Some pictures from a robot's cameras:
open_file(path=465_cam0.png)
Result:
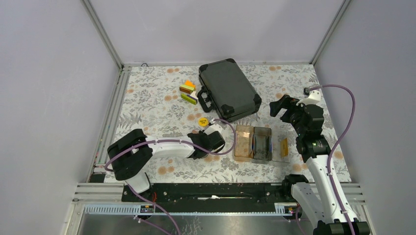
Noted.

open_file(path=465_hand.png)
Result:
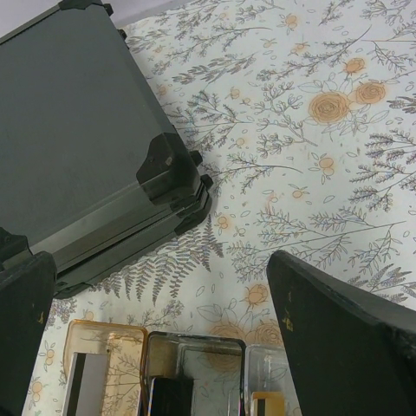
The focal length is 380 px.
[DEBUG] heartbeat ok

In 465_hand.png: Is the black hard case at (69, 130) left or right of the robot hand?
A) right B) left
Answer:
B) left
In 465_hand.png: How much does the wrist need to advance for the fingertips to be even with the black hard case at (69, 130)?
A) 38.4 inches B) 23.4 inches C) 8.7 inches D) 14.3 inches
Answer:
C) 8.7 inches
